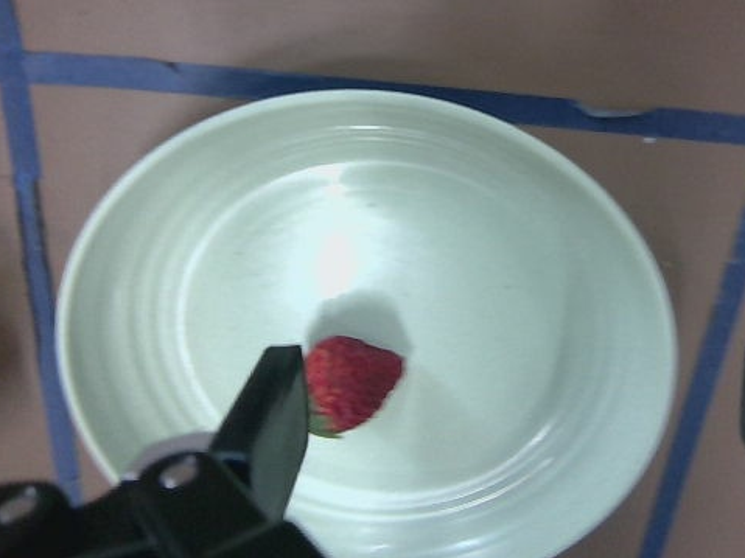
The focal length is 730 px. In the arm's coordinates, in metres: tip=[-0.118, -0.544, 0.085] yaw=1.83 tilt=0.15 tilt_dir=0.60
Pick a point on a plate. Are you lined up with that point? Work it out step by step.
Plate: pixel (400, 221)
Spot straight below the gripper: (499, 232)
Gap right in the picture: about -0.031 m
Gap up in the picture: about 0.001 m
Picture right, in the arm's axes = (cos(yaw), sin(yaw)) = (cos(1.83), sin(1.83)) = (-0.256, 0.967)
Picture up, in the arm's axes = (-sin(yaw), cos(yaw)) = (-0.967, -0.256)
Move = gap right * picture right + gap up * picture up = -0.031 * (-0.256, 0.967) + 0.001 * (-0.967, -0.256) = (0.007, -0.030) m
New position = tip + move = (-0.118, -0.544) + (0.007, -0.030) = (-0.111, -0.574) m
Length of the move = sqrt(0.007^2 + (-0.030)^2) = 0.031 m
Lined up (within 0.02 m)? 0.031 >= 0.02, so no
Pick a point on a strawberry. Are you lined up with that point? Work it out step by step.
Strawberry: pixel (352, 373)
Spot straight below the gripper: (499, 232)
Gap right in the picture: about -0.049 m
Gap up in the picture: about -0.049 m
Picture right, in the arm's axes = (cos(yaw), sin(yaw)) = (cos(1.83), sin(1.83)) = (-0.256, 0.967)
Picture up, in the arm's axes = (-sin(yaw), cos(yaw)) = (-0.967, -0.256)
Move = gap right * picture right + gap up * picture up = -0.049 * (-0.256, 0.967) + (-0.049) * (-0.967, -0.256) = (0.060, -0.035) m
New position = tip + move = (-0.118, -0.544) + (0.060, -0.035) = (-0.058, -0.579) m
Length of the move = sqrt(0.060^2 + (-0.035)^2) = 0.069 m
Lined up (within 0.02 m)? 0.069 >= 0.02, so no
